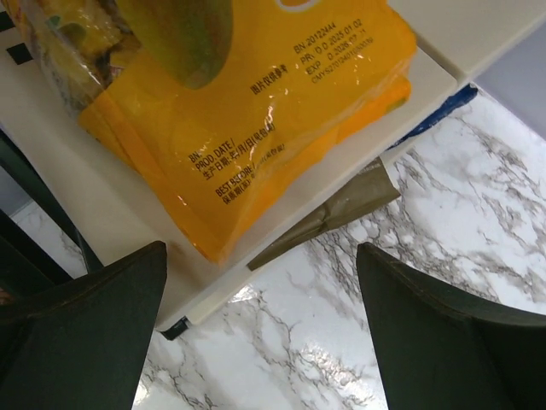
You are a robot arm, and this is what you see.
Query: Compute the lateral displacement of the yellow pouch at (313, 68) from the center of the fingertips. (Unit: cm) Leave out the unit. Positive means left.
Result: -2.1
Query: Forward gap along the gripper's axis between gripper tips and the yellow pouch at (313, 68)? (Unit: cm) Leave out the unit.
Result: 4.2
